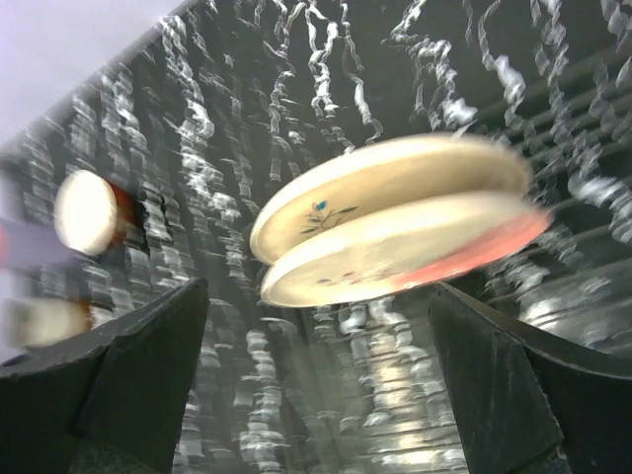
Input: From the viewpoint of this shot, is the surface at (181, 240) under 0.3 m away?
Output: No.
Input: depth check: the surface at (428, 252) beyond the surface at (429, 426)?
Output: No.
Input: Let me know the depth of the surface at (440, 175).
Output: About 0.226 m.
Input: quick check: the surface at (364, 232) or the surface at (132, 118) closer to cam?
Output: I'd say the surface at (364, 232).
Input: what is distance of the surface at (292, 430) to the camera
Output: The depth is 0.451 m.
